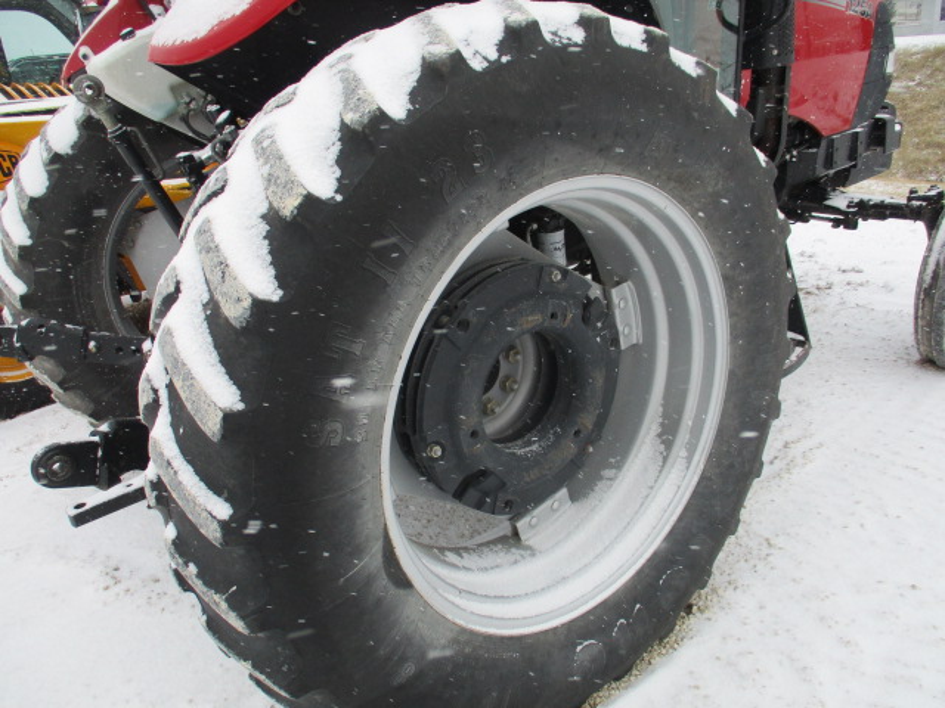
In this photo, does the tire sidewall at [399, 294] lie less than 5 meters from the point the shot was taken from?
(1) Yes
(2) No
1
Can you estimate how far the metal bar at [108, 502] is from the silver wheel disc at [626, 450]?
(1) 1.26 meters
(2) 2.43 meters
1
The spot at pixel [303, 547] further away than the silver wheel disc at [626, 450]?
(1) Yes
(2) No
2
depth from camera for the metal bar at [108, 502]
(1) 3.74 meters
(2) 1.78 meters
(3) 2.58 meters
3
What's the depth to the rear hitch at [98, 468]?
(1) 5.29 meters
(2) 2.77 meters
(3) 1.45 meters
2
